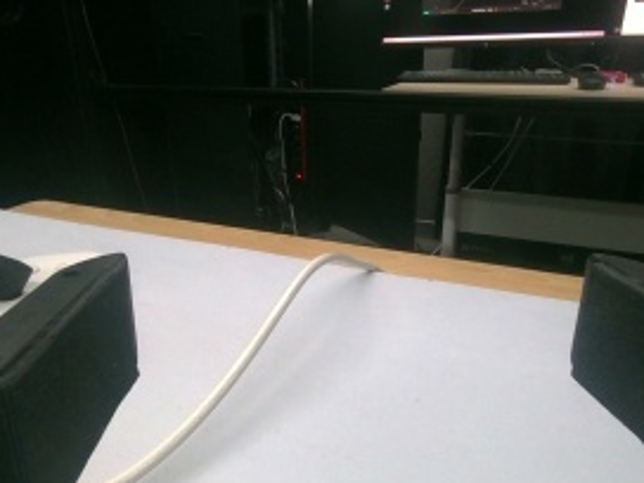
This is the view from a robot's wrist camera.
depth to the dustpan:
not in this picture
